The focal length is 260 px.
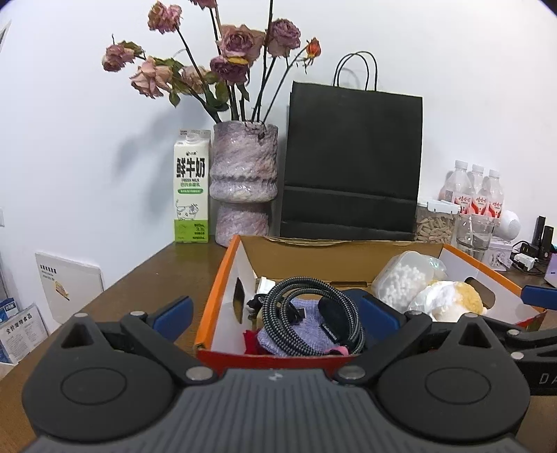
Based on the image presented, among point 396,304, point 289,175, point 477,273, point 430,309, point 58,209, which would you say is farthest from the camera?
point 58,209

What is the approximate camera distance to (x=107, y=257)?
68.0 centimetres

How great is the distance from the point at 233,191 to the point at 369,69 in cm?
41.7

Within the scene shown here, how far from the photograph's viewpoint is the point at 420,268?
247 millimetres

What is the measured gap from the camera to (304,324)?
0.26 meters

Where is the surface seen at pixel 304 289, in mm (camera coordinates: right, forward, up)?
(26, 239, -52)

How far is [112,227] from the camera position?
2.130 ft

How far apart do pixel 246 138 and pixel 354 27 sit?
0.40 m

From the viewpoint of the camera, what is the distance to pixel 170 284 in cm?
34.3

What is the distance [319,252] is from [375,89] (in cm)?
40.5

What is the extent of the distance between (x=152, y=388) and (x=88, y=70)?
911mm

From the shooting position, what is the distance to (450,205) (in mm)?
441

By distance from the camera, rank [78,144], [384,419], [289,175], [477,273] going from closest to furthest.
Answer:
1. [384,419]
2. [477,273]
3. [289,175]
4. [78,144]

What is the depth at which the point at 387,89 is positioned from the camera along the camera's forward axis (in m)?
0.49

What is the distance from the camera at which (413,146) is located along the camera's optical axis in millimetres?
409

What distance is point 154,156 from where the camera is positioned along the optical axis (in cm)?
58.7

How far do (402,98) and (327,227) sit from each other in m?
0.29

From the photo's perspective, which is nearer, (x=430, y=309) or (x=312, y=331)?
(x=430, y=309)

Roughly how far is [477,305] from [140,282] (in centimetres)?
44.5

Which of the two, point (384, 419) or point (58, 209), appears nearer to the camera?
point (384, 419)

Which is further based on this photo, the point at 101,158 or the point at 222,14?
the point at 101,158

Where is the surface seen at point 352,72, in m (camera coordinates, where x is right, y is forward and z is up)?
(0.173, 0.489, 0.364)

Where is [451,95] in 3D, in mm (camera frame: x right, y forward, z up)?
(434, 467, 340)
